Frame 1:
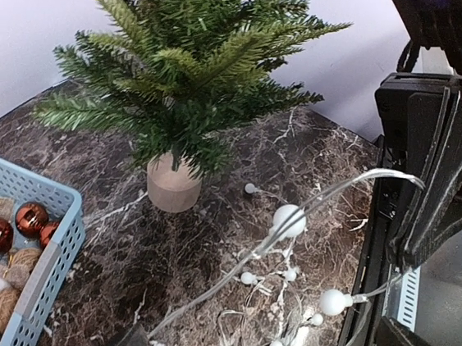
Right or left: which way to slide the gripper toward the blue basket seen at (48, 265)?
It's left for the blue basket seen at (48, 265).
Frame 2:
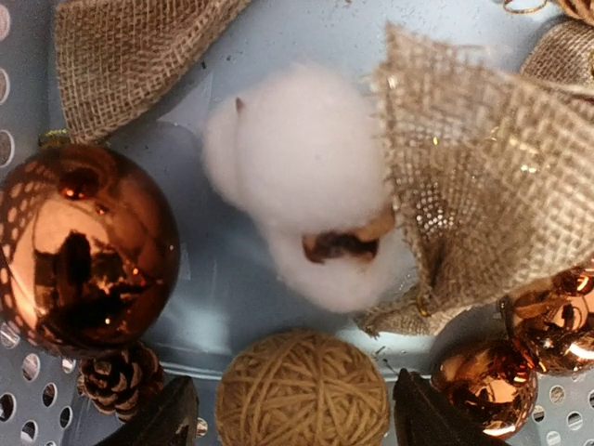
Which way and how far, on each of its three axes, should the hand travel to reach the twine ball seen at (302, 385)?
0.1 cm to the right, 1.7 cm up and 1.0 cm back to get there.
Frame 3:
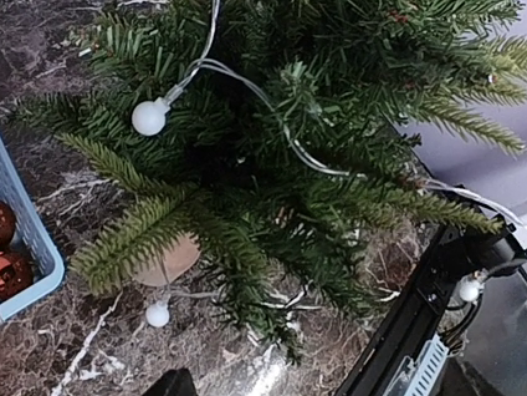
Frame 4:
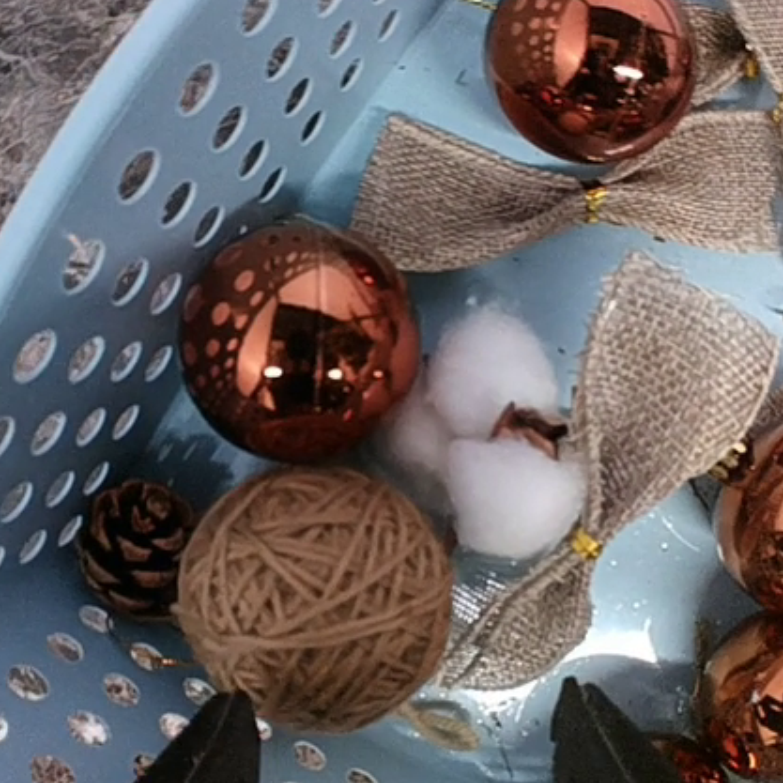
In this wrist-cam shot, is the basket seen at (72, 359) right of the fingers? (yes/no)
No
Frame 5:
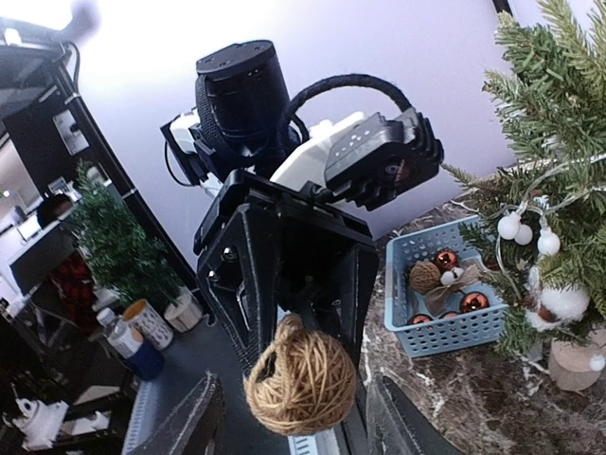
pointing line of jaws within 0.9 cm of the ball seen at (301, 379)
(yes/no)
No
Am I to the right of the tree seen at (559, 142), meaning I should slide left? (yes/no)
No
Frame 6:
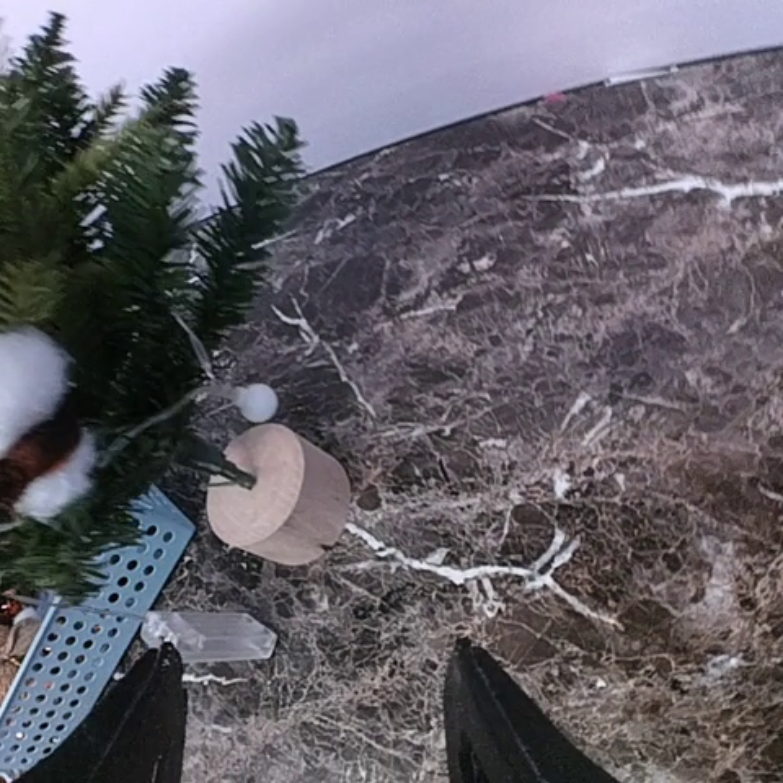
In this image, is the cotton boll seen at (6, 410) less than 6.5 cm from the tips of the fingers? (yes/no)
No
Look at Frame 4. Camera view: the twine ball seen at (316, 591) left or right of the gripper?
From what I can see, left.
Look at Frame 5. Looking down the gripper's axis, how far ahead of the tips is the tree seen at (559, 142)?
11.9 cm or so.
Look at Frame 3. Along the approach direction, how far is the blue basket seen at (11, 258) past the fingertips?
16.6 cm ahead.
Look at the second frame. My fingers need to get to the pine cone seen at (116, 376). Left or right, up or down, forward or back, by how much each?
It needs 5.9 cm to the left, 0.6 cm up and 0.5 cm back.
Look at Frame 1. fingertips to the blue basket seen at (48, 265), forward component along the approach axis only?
9.8 cm or so.
